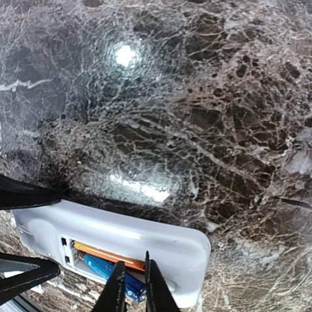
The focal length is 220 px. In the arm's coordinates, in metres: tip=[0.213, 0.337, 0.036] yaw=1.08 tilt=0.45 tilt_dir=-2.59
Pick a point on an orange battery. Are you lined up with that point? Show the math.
Orange battery: pixel (103, 253)
Where the gripper would land: (140, 262)
Offset right in the picture ≈ -0.021 m
Offset up in the picture ≈ -0.001 m
Picture right, in the arm's axes = (cos(yaw), sin(yaw)) = (cos(1.08), sin(1.08)) = (0.471, 0.882)
Picture up, in the arm's axes = (-sin(yaw), cos(yaw)) = (-0.882, 0.471)
Move = offset right · picture right + offset up · picture up = -0.021 · (0.471, 0.882) + (-0.001) · (-0.882, 0.471) = (-0.009, -0.019) m
Target = tip + move = (0.213, 0.337) + (-0.009, -0.019) = (0.204, 0.318) m
Length of the move = √((-0.009)² + (-0.019)²) = 0.021 m
Lined up (within 0.02 m)? 0.021 ≥ 0.02, so no
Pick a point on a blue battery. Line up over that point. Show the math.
Blue battery: pixel (103, 270)
Where the gripper would land: (140, 262)
Offset right in the picture ≈ -0.022 m
Offset up in the picture ≈ -0.013 m
Picture right, in the arm's axes = (cos(yaw), sin(yaw)) = (cos(1.08), sin(1.08)) = (0.471, 0.882)
Picture up, in the arm's axes = (-sin(yaw), cos(yaw)) = (-0.882, 0.471)
Move = offset right · picture right + offset up · picture up = -0.022 · (0.471, 0.882) + (-0.013) · (-0.882, 0.471) = (0.001, -0.026) m
Target = tip + move = (0.213, 0.337) + (0.001, -0.026) = (0.214, 0.311) m
Length of the move = √(0.001² + (-0.026)²) = 0.026 m
Lined up before the move (within 0.02 m)? 0.026 ≥ 0.02, so no
